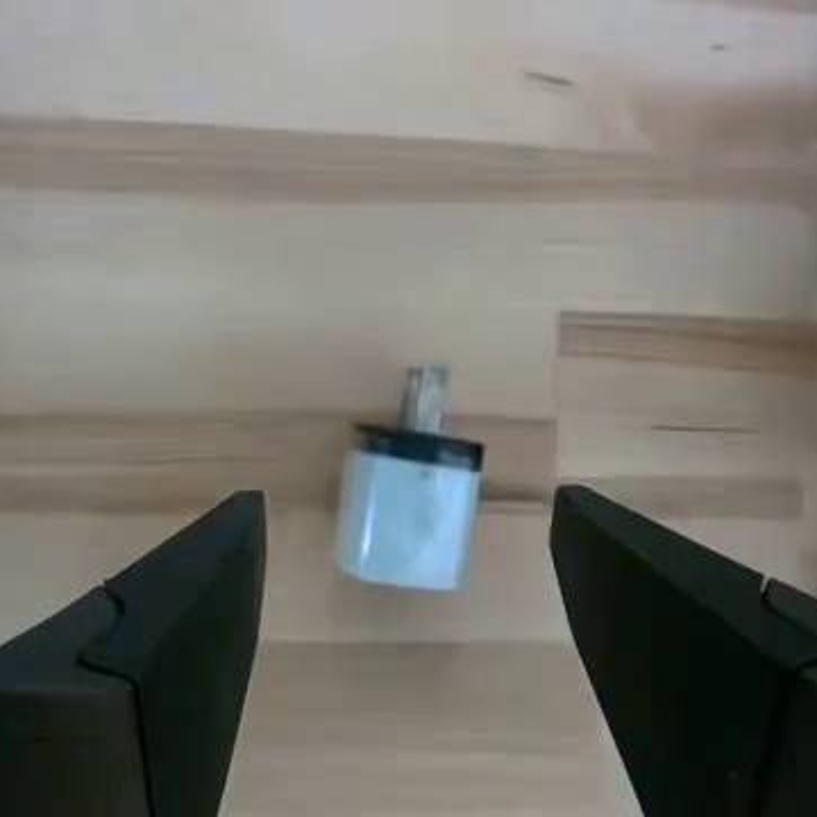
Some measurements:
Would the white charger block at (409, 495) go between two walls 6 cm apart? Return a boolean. True
